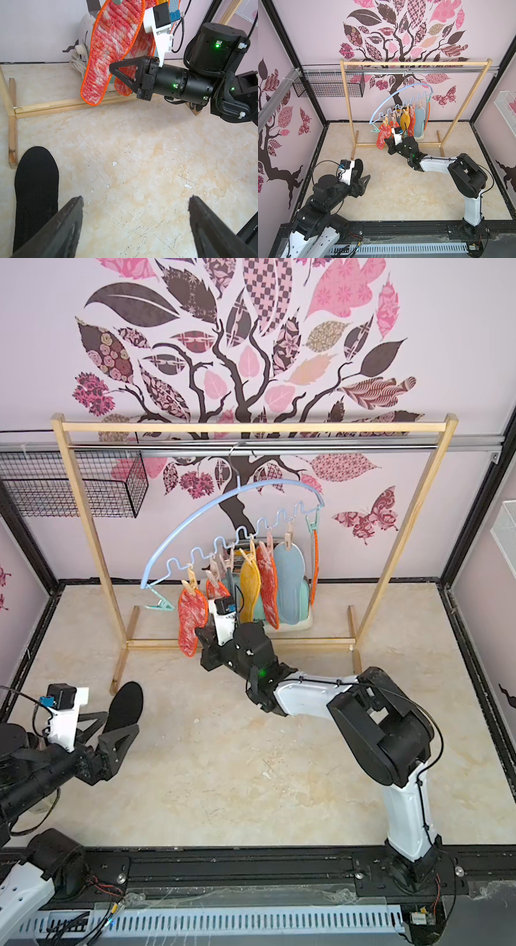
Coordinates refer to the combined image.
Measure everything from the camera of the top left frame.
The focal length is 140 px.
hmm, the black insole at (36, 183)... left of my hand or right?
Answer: Left
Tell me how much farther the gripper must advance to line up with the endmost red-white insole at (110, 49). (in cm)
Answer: 25.4 centimeters
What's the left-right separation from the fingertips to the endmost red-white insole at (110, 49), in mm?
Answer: 44 millimeters to the left
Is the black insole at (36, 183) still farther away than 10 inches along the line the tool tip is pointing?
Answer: No
